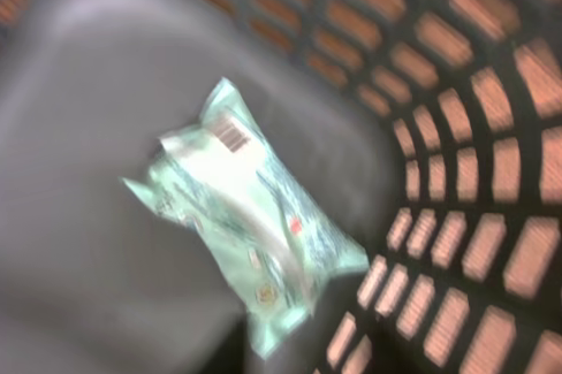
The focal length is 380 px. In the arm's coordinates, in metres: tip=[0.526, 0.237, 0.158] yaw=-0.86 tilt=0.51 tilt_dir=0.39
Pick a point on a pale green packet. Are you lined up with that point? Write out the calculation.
Pale green packet: at (221, 188)
Where the gripper would land: (267, 269)
Offset right in the image ≈ -0.024 m
Offset up in the image ≈ 0.043 m
Image right, in the arm's axes = (cos(yaw), sin(yaw)) = (cos(-0.86), sin(-0.86)) = (0.652, -0.758)
Image up, in the arm's axes = (-sin(yaw), cos(yaw)) = (0.758, 0.652)
Move = offset right × image right + offset up × image up = -0.024 × (0.652, -0.758) + 0.043 × (0.758, 0.652) = (0.017, 0.046) m
New position = tip + move = (0.526, 0.237) + (0.017, 0.046) = (0.543, 0.283) m
Distance to move = √(0.017² + 0.046²) = 0.049 m
Lined up (within 0.02 m)? 0.049 ≥ 0.02, so no
